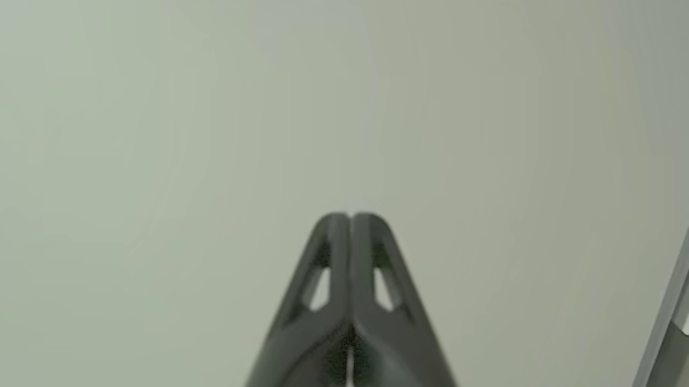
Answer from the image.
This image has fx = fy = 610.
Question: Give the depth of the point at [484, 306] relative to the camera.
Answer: 888 mm

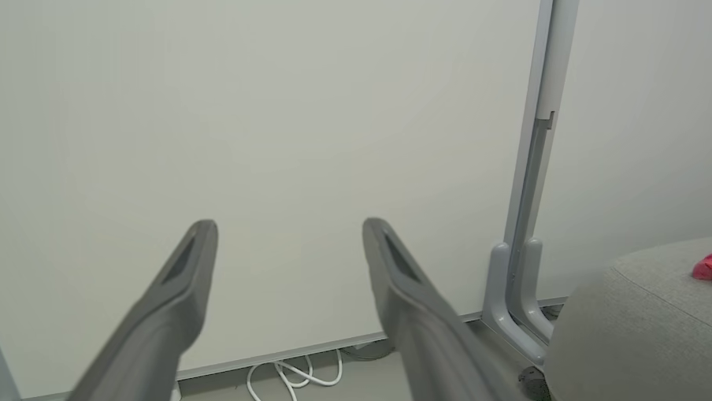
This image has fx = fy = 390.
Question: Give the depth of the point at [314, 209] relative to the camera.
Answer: 667 mm

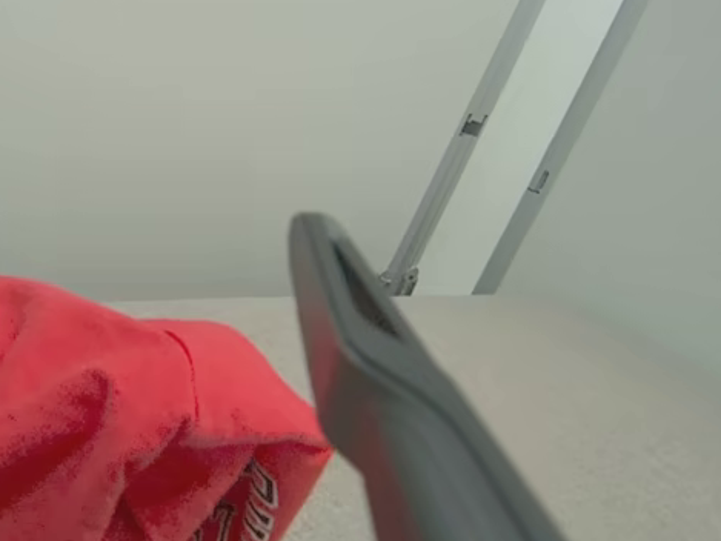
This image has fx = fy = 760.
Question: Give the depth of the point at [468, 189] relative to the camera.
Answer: 1219 mm

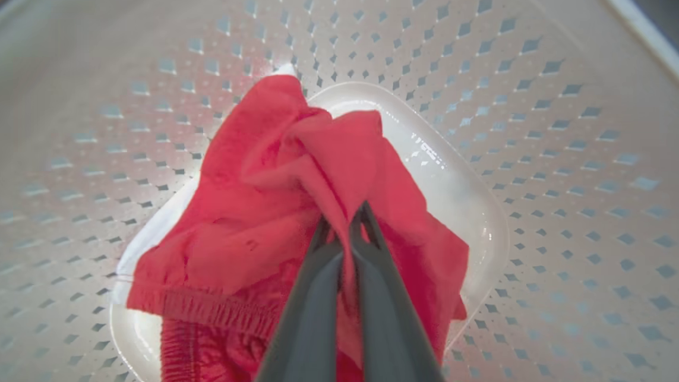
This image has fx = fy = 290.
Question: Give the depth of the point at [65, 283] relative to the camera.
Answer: 161 mm

